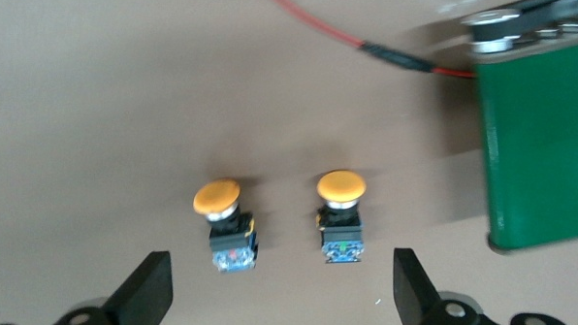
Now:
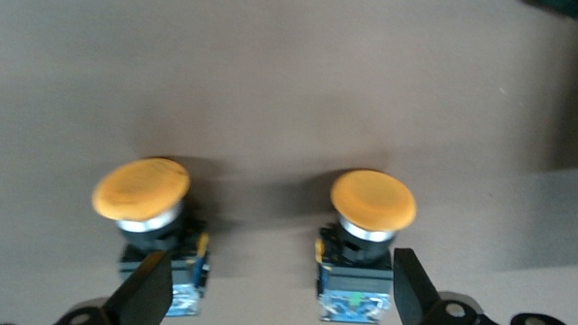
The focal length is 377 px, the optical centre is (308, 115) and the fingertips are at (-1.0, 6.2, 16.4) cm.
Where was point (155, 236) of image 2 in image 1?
[226, 221]
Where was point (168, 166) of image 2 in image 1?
[228, 182]
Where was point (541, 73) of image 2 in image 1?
[422, 102]
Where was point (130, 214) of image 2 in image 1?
[213, 209]
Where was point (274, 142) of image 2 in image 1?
[282, 162]
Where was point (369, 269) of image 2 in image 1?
[347, 226]
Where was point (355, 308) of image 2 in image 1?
[344, 253]
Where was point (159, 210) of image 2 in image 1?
[227, 206]
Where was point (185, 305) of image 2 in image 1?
[247, 261]
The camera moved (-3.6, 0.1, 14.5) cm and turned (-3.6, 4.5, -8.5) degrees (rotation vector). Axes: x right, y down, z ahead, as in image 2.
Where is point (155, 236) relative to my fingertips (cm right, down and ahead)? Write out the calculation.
Match in image 1: (226, 221)
Lens distortion: small
With the camera's turn undone = (226, 221) rotated by (3.6, -4.5, 8.5) degrees = (183, 182)
Shift in y = 182 − 236 = -54 px
Pixels from centre = 182 − 115 = 67 px
Depth = (focal length × move down − pixels from centre × move ahead) / shift = (377 × 0.1 − 67 × 14.5) / (-54) = (37.7 − 971.5) / (-54) = -933.8 / (-54) = 17.3 cm
Right of the camera = (x − centre x) × depth / focal length = (155 − 308) × 17.3 / 377 = -7.0 cm
Down from the camera = (y − centre y) × depth / focal length = (236 − 115) × 17.3 / 377 = 5.6 cm
From the fingertips = (right, down, depth) − fingertips = (-7.0, 5.6, 17.3) − (-1.0, 6.2, 16.4) = (-6.0, -0.6, 0.9) cm
If I closed now, would that point be between the fingertips? no
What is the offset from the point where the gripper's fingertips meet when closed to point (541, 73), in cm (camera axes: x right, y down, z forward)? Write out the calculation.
Match in image 1: (422, 102)
Lens distortion: small
With the camera's turn undone = (422, 102) rotated by (3.6, -4.5, 8.5) degrees = (393, 93)
Shift in x = 393 − 541 = -148 px
Pixels from centre = 393 − 308 = 85 px
Depth = (focal length × move right − pixels from centre × move ahead) / shift = (377 × (-3.6) − 85 × 14.5) / (-148) = (-1357.2 − 1232.5) / (-148) = -2589.7 / (-148) = 17.5 cm
Right of the camera = (x − centre x) × depth / focal length = (541 − 308) × 17.5 / 377 = 10.8 cm
Down from the camera = (y − centre y) × depth / focal length = (73 − 115) × 17.5 / 377 = -1.9 cm
From the fingertips = (right, down, depth) − fingertips = (10.8, -1.9, 17.5) − (-1.0, 6.2, 16.4) = (11.8, -8.1, 1.1) cm
If I closed now, would that point be between the fingertips? no
